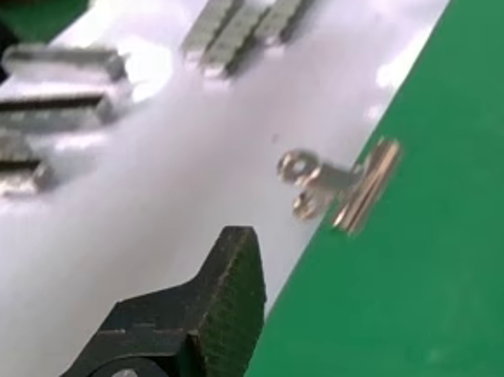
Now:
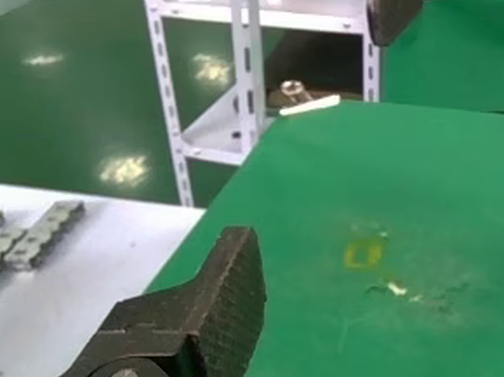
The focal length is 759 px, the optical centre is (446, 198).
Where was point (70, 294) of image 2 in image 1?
[325, 64]
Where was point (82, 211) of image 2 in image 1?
out of view
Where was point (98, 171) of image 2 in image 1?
out of view
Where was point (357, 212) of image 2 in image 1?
out of view
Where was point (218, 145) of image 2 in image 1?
out of view
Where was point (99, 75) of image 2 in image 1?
out of view
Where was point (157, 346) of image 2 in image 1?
on the gripper
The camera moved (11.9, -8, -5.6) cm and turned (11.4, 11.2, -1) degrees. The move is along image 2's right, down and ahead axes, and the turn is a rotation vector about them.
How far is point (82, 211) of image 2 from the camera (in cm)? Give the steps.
In image 1: out of view, so can't triangulate
Depth ≈ 83.0 cm
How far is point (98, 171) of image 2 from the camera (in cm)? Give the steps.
In image 1: out of view, so can't triangulate
Depth ≈ 216.9 cm
